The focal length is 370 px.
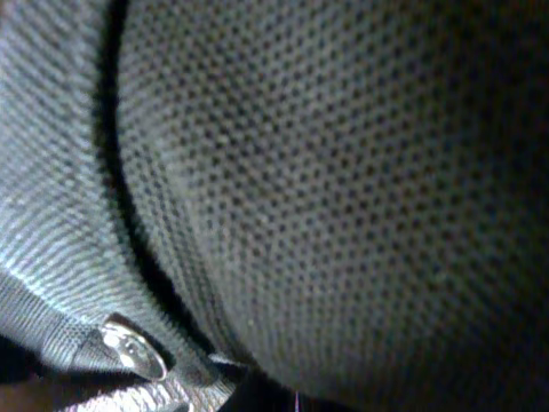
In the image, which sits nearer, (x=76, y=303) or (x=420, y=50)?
(x=420, y=50)

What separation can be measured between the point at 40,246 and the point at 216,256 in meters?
0.04

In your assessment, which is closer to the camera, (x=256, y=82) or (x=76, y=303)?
(x=256, y=82)

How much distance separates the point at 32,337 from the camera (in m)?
0.11

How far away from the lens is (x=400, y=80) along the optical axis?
49 millimetres

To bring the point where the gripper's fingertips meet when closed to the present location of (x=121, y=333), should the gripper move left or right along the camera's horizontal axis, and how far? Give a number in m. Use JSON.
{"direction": "left", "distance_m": 0.041}

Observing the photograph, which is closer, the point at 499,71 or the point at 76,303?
the point at 499,71

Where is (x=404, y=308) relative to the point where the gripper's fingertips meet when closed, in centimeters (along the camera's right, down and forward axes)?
(1.3, -2.0, -4.3)

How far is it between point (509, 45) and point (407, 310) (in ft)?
0.12

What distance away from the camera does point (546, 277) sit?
47 millimetres

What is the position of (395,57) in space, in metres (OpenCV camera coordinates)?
(0.016, -0.020, 0.049)

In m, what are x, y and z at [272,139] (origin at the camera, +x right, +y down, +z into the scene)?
(0.000, -0.010, 0.054)

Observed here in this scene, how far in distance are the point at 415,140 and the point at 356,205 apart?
0.47 inches

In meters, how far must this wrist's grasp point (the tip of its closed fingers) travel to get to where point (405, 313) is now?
0.05

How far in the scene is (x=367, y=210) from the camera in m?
0.05

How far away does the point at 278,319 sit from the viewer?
0.198 ft

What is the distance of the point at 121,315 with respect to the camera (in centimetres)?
8.6

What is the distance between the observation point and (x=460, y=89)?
4.7 centimetres

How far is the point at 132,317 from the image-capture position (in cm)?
8.5

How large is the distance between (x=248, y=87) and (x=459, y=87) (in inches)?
1.14

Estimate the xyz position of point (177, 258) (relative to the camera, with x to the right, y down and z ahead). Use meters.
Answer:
(-0.017, 0.009, 0.069)

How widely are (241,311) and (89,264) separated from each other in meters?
0.04

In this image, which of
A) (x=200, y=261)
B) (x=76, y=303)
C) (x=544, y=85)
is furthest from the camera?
(x=76, y=303)

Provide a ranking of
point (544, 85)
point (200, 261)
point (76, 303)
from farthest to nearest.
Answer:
point (76, 303) → point (200, 261) → point (544, 85)

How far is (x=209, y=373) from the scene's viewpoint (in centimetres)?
8.7
